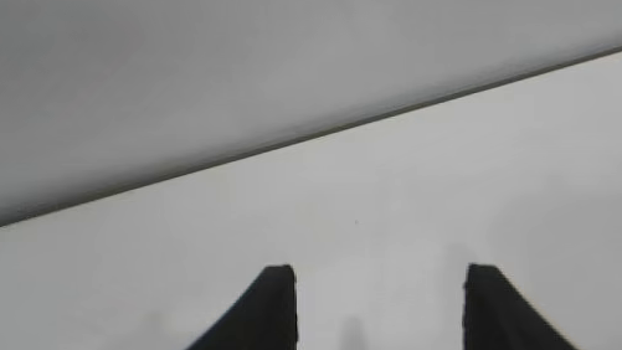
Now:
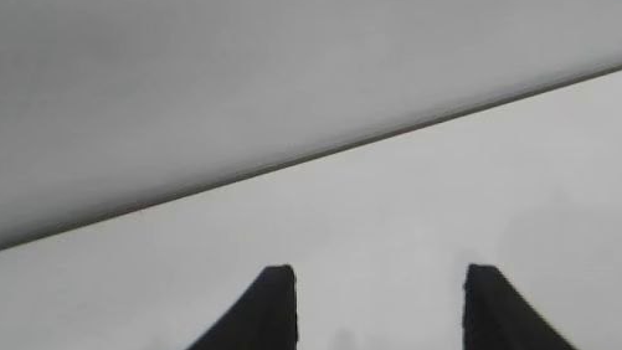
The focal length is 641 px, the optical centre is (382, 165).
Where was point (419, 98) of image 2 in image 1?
[424, 74]
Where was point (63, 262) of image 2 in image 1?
[48, 248]
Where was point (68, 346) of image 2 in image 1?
[55, 338]
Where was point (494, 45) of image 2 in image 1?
[505, 16]
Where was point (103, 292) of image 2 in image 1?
[91, 280]
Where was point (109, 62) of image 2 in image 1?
[92, 31]
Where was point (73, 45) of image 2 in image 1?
[51, 11]
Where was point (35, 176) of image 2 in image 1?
[16, 157]
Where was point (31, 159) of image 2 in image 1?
[11, 138]
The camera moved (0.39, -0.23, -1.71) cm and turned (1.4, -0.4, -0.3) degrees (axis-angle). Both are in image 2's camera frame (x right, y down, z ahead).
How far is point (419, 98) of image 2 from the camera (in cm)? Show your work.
Same point in image 1: (424, 74)
Lens distortion: small
Without the rotation = (424, 74) rotated by (-1.4, 0.4, 0.3) degrees = (429, 90)
Parallax in x = 429 - 419 = 10 px
Pixels from centre = 429 - 382 = 47 px
Depth = (focal length * move right - pixels from centre * move ahead) / parallax = (641 * 0.39 - 47 * (-1.71)) / 10 = (249.99 - (-80.37)) / 10 = 330.36 / 10 = 33.0 cm
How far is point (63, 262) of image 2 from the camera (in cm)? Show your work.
Same point in image 1: (48, 248)
Lens distortion: small
Without the rotation = (48, 248) rotated by (-1.4, 0.4, 0.3) degrees = (52, 262)
Parallax in x = 52 - 63 = -11 px
Pixels from centre = 52 - 382 = -330 px
Depth = (focal length * move right - pixels from centre * move ahead) / parallax = (641 * 0.39 - (-330) * (-1.71)) / (-11) = (249.99 - 564.3) / (-11) = -314.31 / (-11) = 28.6 cm
